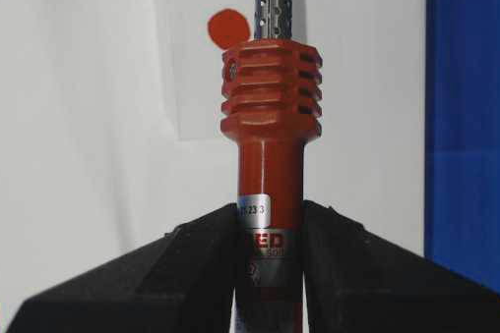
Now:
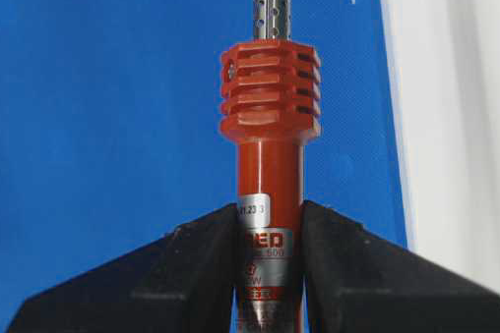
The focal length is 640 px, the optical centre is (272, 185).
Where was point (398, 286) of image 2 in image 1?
on the gripper
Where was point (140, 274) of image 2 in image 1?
on the gripper
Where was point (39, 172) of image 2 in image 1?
out of view
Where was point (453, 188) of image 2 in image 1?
[24, 53]
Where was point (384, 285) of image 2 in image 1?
on the gripper
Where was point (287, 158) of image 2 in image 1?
moved
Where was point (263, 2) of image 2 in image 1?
moved
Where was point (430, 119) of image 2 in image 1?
out of view
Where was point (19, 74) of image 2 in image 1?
out of view
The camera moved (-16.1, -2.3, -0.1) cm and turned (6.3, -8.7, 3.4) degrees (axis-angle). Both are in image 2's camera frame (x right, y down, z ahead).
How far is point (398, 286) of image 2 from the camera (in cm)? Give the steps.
In image 1: it moves with the camera, so can't triangulate
Depth by eye ≈ 9.0 cm
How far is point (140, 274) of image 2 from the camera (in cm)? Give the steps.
In image 1: it moves with the camera, so can't triangulate
Depth by eye ≈ 9.7 cm
